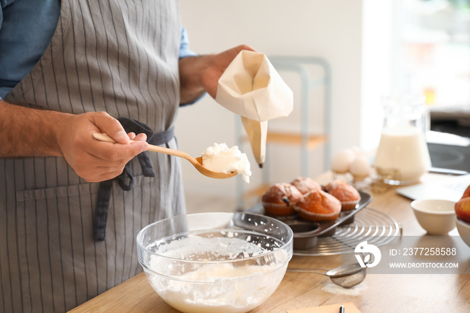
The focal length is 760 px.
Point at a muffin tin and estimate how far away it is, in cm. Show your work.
Location: (315, 228)
Opposite edges: (249, 211), (371, 199)
Apparent size = √((371 − 249)² + (211 − 199)²) = 123 px
Actual size ≈ 22.0 cm
Distance = focal length × actual size ÷ apparent size = 760 × 22.0 ÷ 123 = 135.9 cm
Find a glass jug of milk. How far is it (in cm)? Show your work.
Location: (403, 141)
Opposite edges: (399, 184), (407, 96)
Apparent size = √((407 − 399)² + (184 − 96)²) = 88 px
Actual size ≈ 20.4 cm
Distance = focal length × actual size ÷ apparent size = 760 × 20.4 ÷ 88 = 176.2 cm
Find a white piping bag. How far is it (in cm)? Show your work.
Location: (254, 96)
Opposite edges: (244, 50), (261, 166)
Apparent size = √((261 − 244)² + (166 − 50)²) = 117 px
Actual size ≈ 20.0 cm
Distance = focal length × actual size ÷ apparent size = 760 × 20.0 ÷ 117 = 129.9 cm
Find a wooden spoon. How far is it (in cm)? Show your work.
Location: (175, 154)
Opposite edges: (93, 133), (234, 175)
Apparent size = √((234 − 93)² + (175 − 133)²) = 147 px
Actual size ≈ 23.4 cm
Distance = focal length × actual size ÷ apparent size = 760 × 23.4 ÷ 147 = 121.0 cm
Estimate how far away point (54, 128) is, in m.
1.145
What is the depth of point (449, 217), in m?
1.387
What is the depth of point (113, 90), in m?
1.328
